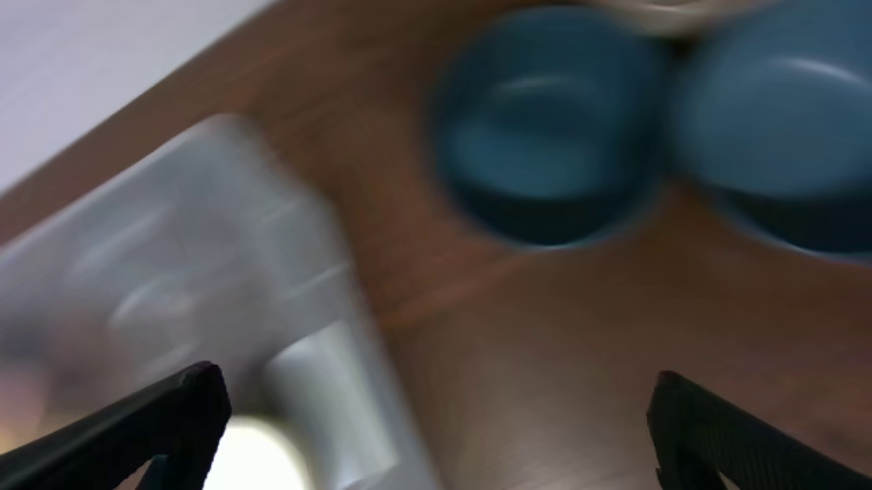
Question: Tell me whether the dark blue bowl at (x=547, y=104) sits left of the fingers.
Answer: no

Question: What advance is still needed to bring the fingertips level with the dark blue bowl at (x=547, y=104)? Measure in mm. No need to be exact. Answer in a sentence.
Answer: Along where the gripper points, the separation between its tips and the dark blue bowl at (x=547, y=104) is 295 mm.

